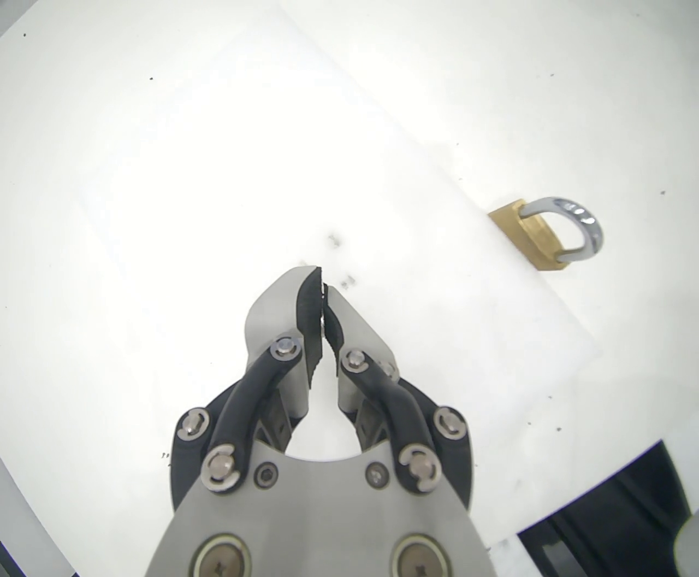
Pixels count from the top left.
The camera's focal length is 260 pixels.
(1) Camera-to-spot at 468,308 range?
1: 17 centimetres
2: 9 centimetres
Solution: 1: 17 centimetres
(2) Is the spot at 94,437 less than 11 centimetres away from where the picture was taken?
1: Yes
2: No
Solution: 2: No
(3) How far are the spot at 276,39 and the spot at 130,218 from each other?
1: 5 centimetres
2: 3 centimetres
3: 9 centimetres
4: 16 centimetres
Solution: 4: 16 centimetres
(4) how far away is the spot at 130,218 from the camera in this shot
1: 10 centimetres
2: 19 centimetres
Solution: 2: 19 centimetres
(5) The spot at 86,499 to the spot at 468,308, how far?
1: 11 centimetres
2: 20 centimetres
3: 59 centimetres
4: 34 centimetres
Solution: 4: 34 centimetres
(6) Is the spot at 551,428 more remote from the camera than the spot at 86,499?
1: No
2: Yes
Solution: 1: No
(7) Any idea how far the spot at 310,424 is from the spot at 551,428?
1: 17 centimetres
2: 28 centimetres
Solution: 1: 17 centimetres
